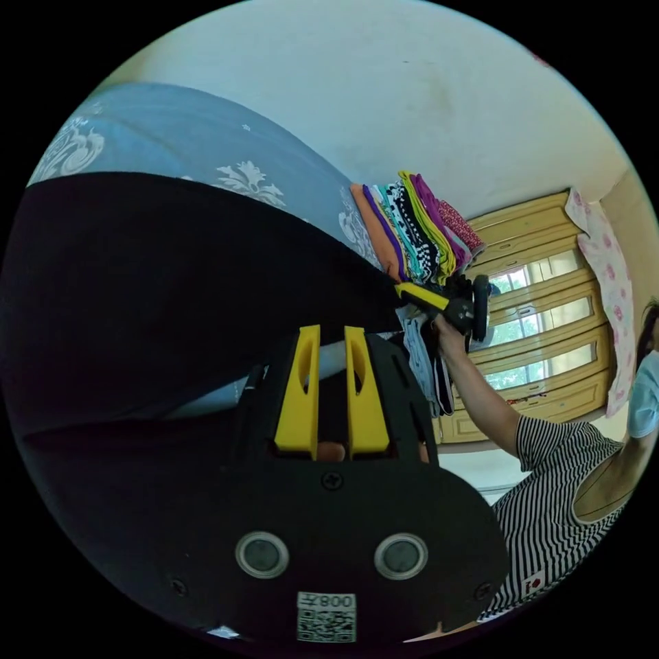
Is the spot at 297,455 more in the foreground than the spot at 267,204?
Yes.
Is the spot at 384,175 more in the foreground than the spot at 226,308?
No.
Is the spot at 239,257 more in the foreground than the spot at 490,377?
Yes.
